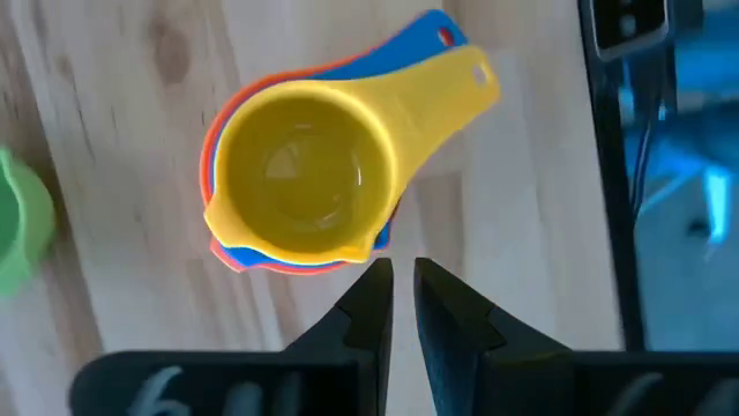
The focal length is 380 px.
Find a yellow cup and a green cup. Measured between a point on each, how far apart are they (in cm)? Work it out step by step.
Yellow cup: at (327, 145), depth ≈ 16.8 cm
Green cup: at (27, 207), depth ≈ 15.6 cm
Difference in the image plane ≈ 12.8 cm
Depth difference = 16.8 - 15.6 = 1.2 cm
Straight-line distance = sqrt(difference in the image plane^2 + depth difference^2) = sqrt(12.8^2 + 1.2^2) = 12.9 cm
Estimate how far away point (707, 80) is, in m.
0.220
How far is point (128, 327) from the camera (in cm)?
19.6
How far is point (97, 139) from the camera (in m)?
0.188
